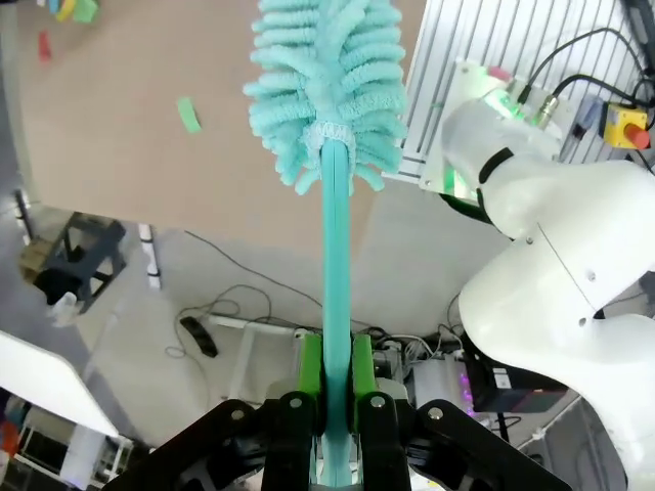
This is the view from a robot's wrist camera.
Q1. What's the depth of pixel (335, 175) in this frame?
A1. 12.7 cm

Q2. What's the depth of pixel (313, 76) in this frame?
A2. 12.6 cm

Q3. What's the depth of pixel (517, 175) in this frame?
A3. 37.5 cm

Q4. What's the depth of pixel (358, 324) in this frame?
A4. 198.5 cm

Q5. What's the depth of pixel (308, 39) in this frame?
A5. 12.9 cm

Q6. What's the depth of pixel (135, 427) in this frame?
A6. 341.6 cm

